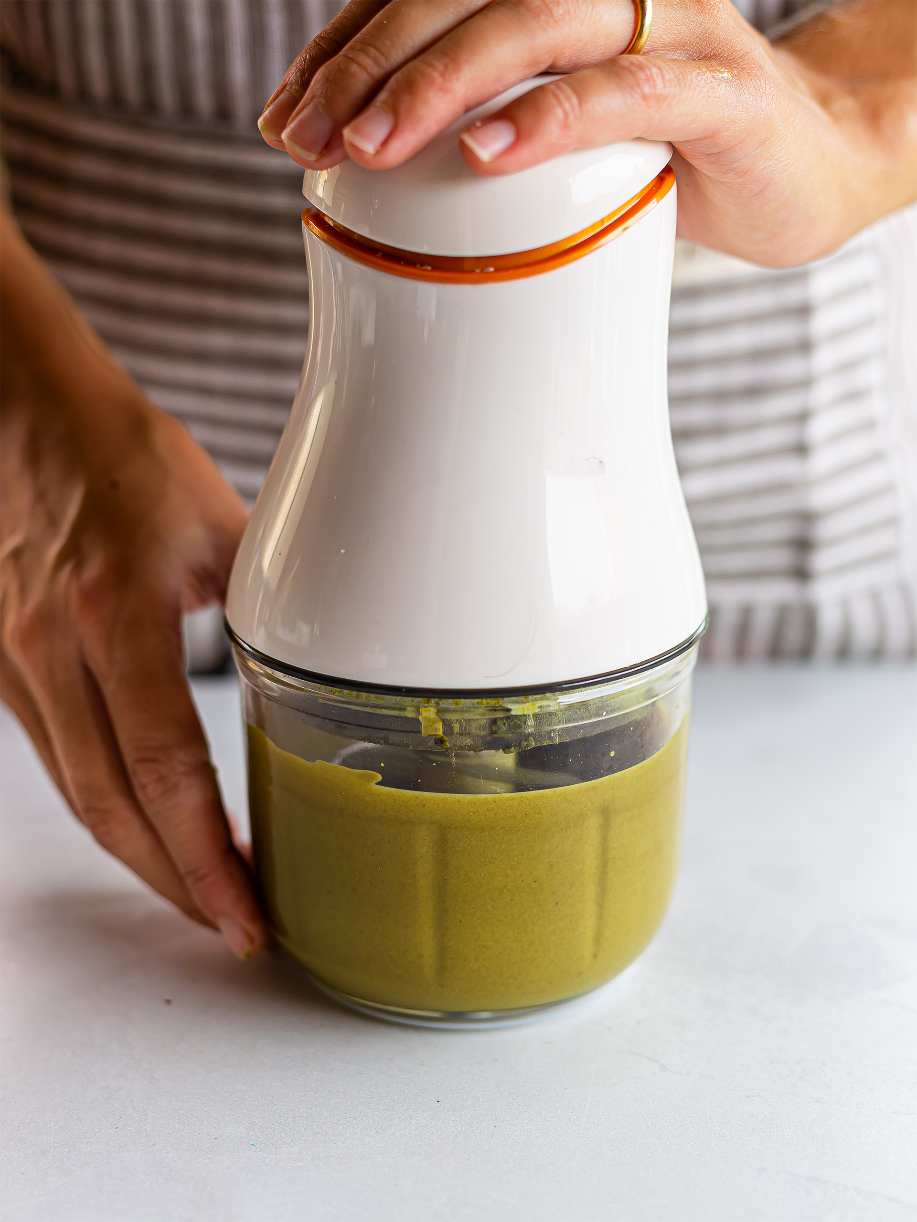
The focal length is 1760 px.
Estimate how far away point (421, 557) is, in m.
0.41
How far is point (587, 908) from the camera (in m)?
0.45
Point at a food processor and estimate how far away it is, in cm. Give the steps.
Pixel: (476, 592)
Edges: (446, 1024), (505, 93)
Apparent span = √((505 − 446)² + (1024 − 93)²) = 933 px
Real span ≈ 22.3 cm
Distance from the camera = focal length × real span / apparent span = 1760 × 22.3 / 933 = 42.1 cm
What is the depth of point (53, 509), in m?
0.54
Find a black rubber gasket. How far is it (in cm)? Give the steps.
Pixel: (462, 693)
Edges: (235, 645), (704, 631)
Apparent span = √((704 − 235)² + (645 − 631)²) = 469 px
Real span ≈ 11.1 cm
Distance from the camera = focal length × real span / apparent span = 1760 × 11.1 / 469 = 41.7 cm
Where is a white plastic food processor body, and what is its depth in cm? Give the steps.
Pixel: (477, 437)
Edges: (433, 690), (536, 79)
Apparent span = √((536 − 433)² + (690 − 79)²) = 620 px
Real span ≈ 14.5 cm
Distance from the camera = focal length × real span / apparent span = 1760 × 14.5 / 620 = 41.2 cm
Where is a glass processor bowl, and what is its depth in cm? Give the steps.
Pixel: (463, 835)
Edges: (254, 842), (680, 831)
Apparent span = √((680 − 254)² + (842 − 831)²) = 426 px
Real span ≈ 10.7 cm
Distance from the camera = focal length × real span / apparent span = 1760 × 10.7 / 426 = 44.2 cm
